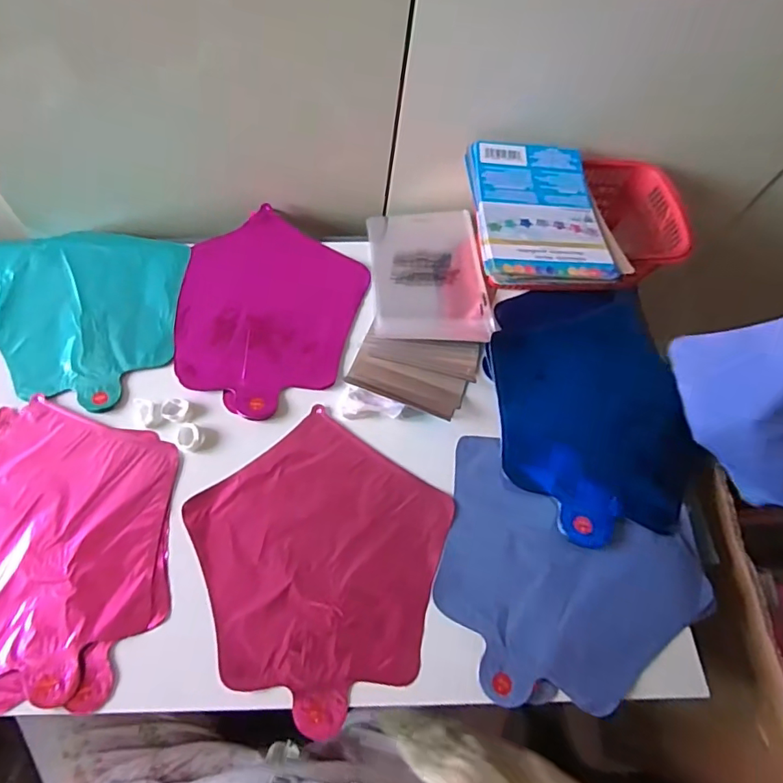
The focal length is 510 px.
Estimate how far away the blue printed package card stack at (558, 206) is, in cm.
50.6
